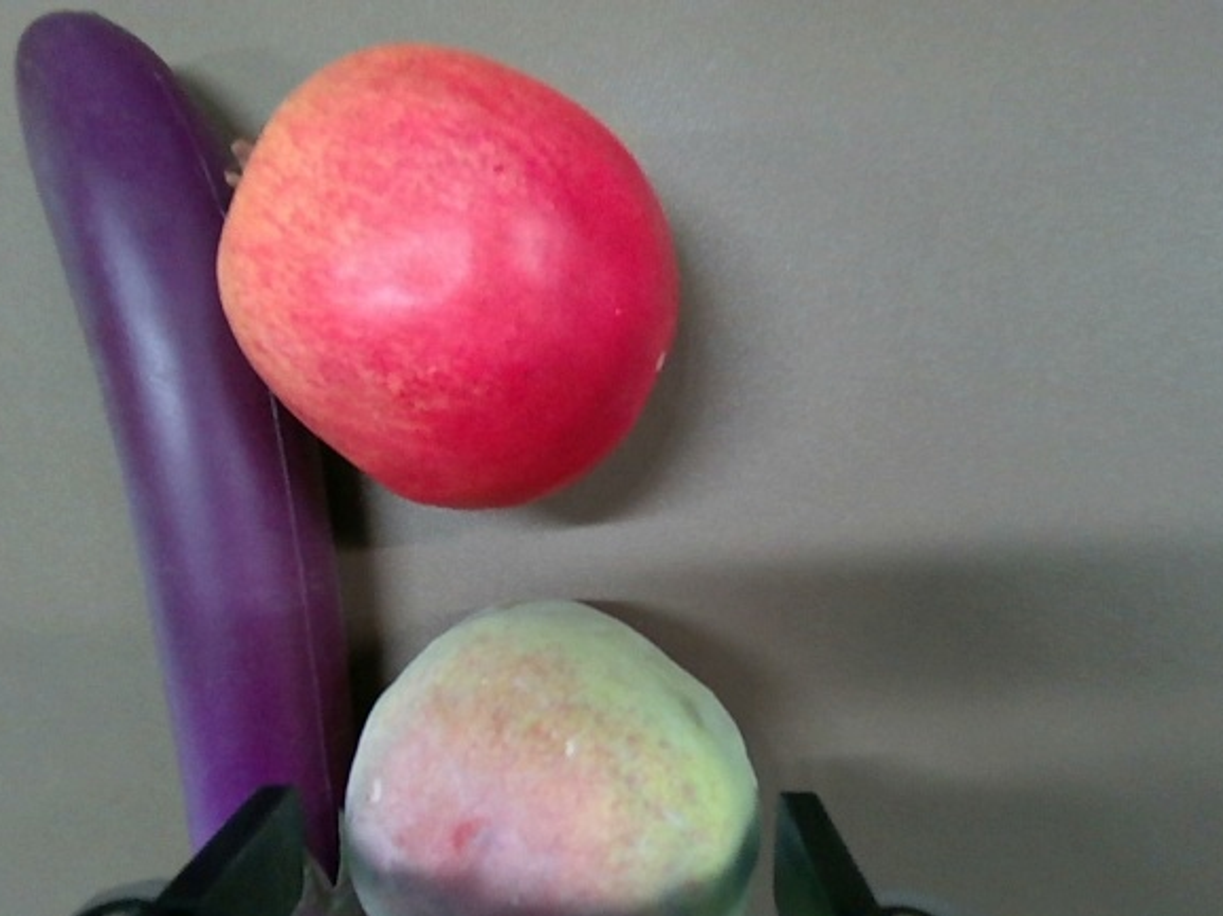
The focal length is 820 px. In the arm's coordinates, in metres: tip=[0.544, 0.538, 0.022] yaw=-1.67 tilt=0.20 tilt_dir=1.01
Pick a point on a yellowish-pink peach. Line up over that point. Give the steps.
Yellowish-pink peach: at (553, 794)
Going straight down, the gripper lands at: (546, 808)
Error right in the image ≈ 0.010 m
Error up in the image ≈ 0.017 m
Image right, in the arm's axes = (cos(yaw), sin(yaw)) = (cos(-1.67), sin(-1.67)) = (-0.099, -0.995)
Image up, in the arm's axes = (-sin(yaw), cos(yaw)) = (0.995, -0.099)
Move = error right * image right + error up * image up = 0.010 * (-0.099, -0.995) + 0.017 * (0.995, -0.099) = (0.016, -0.012) m
Target = tip + move = (0.544, 0.538) + (0.016, -0.012) = (0.560, 0.526) m
Length of the move = sqrt(0.016^2 + (-0.012)^2) = 0.02000 m
Lined up already (within 0.02 m)? 0.02000 >= 0.02, so no
